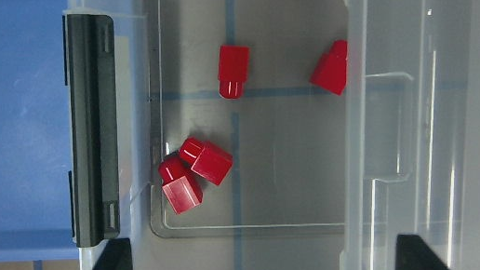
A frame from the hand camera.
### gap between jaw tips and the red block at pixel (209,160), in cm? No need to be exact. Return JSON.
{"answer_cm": 32}

